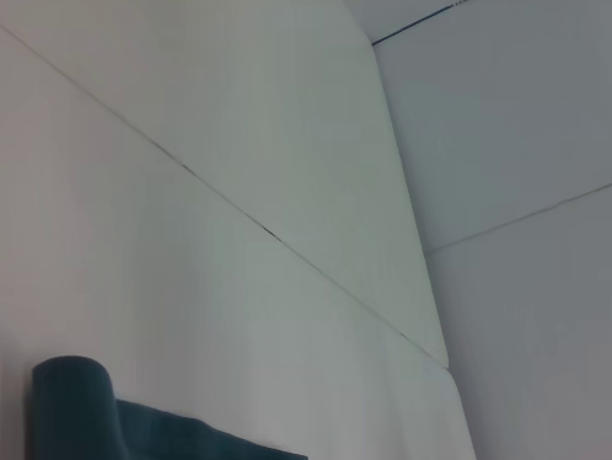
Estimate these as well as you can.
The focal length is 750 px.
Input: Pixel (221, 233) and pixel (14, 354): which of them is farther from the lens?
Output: pixel (221, 233)
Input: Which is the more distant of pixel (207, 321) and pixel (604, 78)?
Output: pixel (604, 78)
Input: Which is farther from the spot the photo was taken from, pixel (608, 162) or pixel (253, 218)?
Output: pixel (608, 162)
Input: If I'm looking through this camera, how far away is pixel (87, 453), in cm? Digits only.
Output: 30.3
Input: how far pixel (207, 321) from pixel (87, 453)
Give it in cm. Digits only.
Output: 16.1
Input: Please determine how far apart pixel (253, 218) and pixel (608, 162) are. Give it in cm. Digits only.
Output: 59.4
